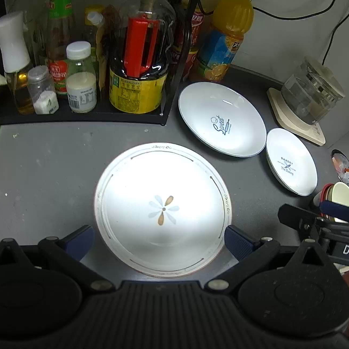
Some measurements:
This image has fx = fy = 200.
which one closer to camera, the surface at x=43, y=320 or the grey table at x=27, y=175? The nearer one is the surface at x=43, y=320.
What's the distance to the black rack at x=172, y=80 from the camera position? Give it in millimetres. Maybe 277 mm.
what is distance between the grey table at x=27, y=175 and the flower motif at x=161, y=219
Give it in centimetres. I'd say 22.7 cm.
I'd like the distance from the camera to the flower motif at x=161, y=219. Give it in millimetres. 284 mm, roughly.
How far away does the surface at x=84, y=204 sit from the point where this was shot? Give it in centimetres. The camera is 26.9 cm from the surface at x=84, y=204.
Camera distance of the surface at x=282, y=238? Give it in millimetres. Approximately 332 mm.
